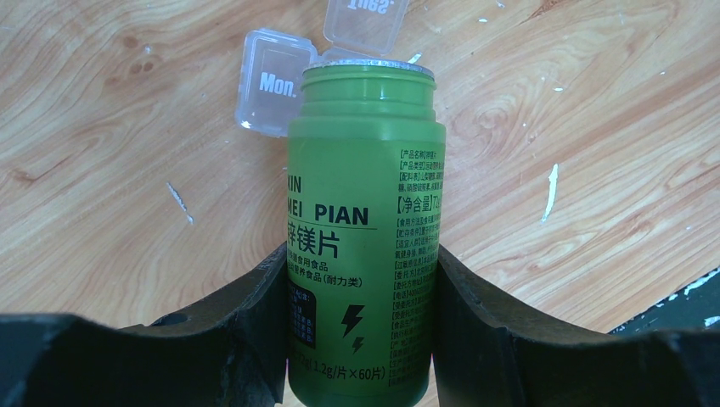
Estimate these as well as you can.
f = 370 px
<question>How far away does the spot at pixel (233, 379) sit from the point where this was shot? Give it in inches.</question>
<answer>2.7 inches</answer>
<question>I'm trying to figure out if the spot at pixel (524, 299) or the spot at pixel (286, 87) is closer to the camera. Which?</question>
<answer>The spot at pixel (286, 87)</answer>
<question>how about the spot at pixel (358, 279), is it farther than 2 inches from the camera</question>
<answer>Yes</answer>
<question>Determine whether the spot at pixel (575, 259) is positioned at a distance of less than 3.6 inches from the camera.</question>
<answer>No</answer>
